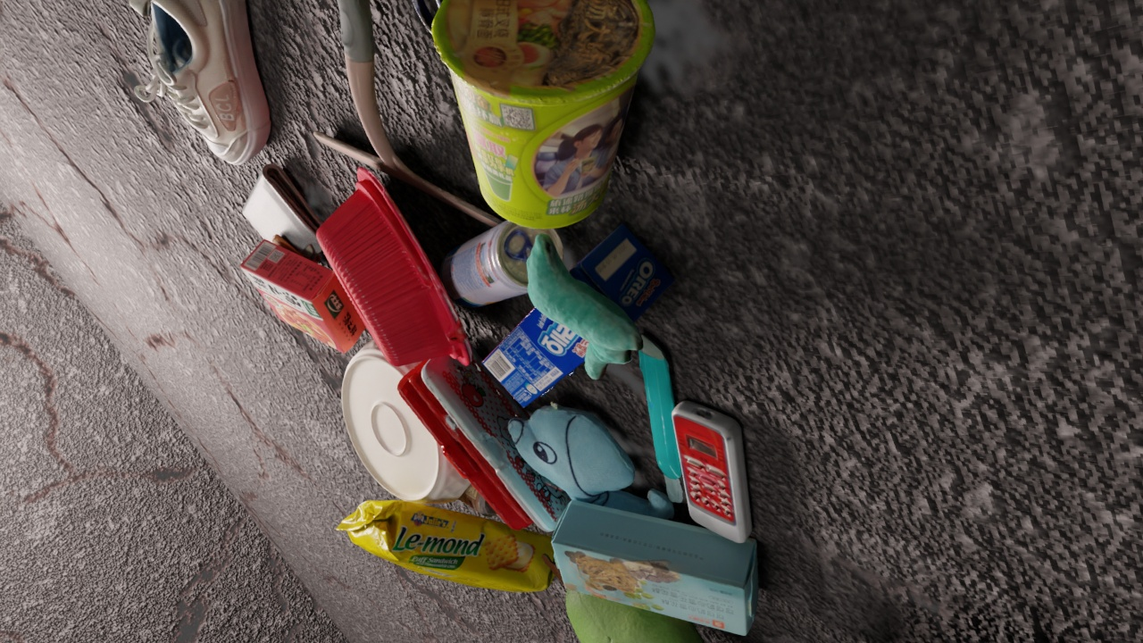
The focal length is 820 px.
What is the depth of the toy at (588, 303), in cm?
51.7
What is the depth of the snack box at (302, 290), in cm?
90.7
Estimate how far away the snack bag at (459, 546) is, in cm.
95.9
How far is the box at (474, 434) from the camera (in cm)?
79.1
